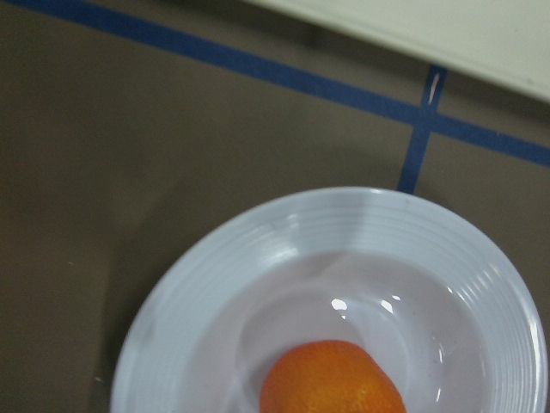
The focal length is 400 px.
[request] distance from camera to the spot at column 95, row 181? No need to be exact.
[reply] Along the camera's viewing axis, the spot at column 95, row 181 is 0.19 metres out.
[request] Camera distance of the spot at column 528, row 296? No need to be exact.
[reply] Along the camera's viewing axis, the spot at column 528, row 296 is 0.20 metres out.
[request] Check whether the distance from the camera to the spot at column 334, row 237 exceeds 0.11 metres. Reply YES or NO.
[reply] YES
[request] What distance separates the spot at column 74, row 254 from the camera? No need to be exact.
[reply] Measured from the camera, the spot at column 74, row 254 is 0.20 metres away.
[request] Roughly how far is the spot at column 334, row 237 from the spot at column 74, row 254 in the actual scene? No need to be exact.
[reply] The distance of the spot at column 334, row 237 from the spot at column 74, row 254 is about 0.13 metres.
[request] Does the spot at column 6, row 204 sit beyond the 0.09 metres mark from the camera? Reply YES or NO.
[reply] YES
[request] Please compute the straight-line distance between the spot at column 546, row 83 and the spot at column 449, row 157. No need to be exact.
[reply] Between the spot at column 546, row 83 and the spot at column 449, row 157, the distance is 0.07 metres.
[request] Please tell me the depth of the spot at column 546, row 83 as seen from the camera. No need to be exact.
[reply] The photo places the spot at column 546, row 83 at a depth of 0.22 metres.
